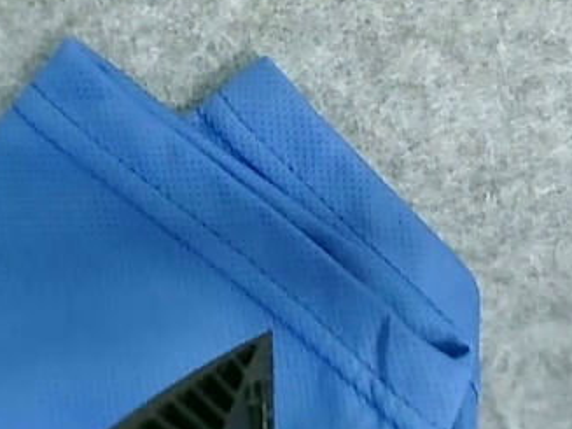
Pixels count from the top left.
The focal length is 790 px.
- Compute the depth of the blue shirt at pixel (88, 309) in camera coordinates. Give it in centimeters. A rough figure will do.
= 17
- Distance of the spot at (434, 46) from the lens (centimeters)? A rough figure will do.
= 16
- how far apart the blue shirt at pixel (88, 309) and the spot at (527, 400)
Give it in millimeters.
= 96
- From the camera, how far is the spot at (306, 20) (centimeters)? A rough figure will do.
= 17
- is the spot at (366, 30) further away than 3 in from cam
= yes
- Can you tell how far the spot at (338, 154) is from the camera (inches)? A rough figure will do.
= 7
